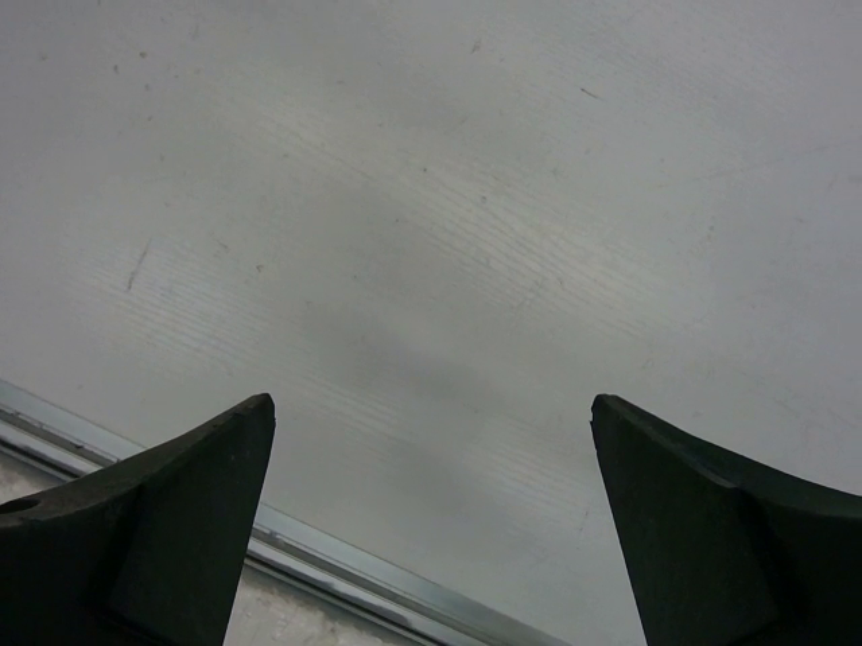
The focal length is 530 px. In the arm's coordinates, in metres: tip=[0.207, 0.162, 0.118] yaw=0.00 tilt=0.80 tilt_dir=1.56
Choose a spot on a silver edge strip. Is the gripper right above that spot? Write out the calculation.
Silver edge strip: at (43, 434)
Where the gripper would land: (430, 361)
Error right in the picture ≈ -0.208 m
Error up in the picture ≈ -0.038 m
Picture right, in the arm's axes = (cos(yaw), sin(yaw)) = (cos(0.00), sin(0.00)) = (1.000, 0.000)
Picture up, in the arm's axes = (-sin(yaw), cos(yaw)) = (0.000, 1.000)
Move = error right × picture right + error up × picture up = -0.208 × (1.000, 0.000) + (-0.038) × (0.000, 1.000) = (-0.208, -0.038) m
Target = tip + move = (0.207, 0.162) + (-0.208, -0.038) = (-0.001, 0.124) m
Distance to move = √((-0.208)² + (-0.038)²) = 0.211 m
Lined up (within 0.02 m)? 0.211 ≥ 0.02, so no
